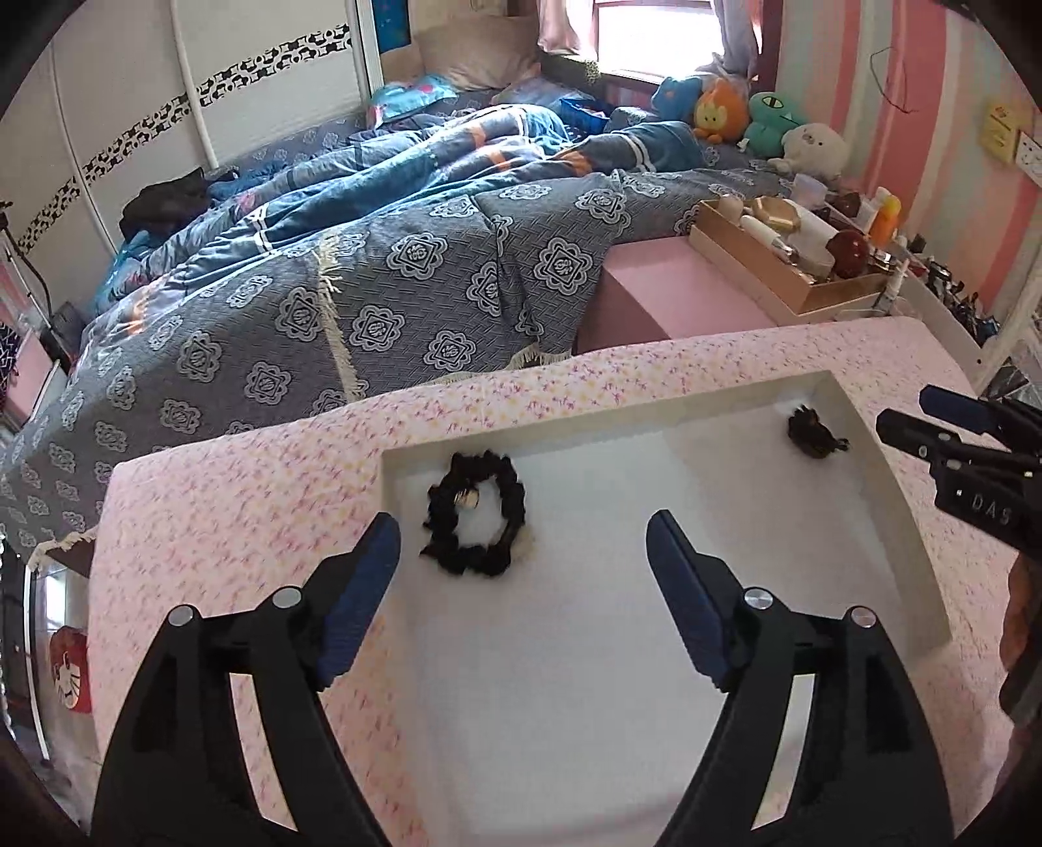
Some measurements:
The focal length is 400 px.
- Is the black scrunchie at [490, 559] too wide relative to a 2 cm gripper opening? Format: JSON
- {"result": true}
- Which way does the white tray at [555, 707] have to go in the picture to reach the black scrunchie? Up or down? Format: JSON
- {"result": "up"}
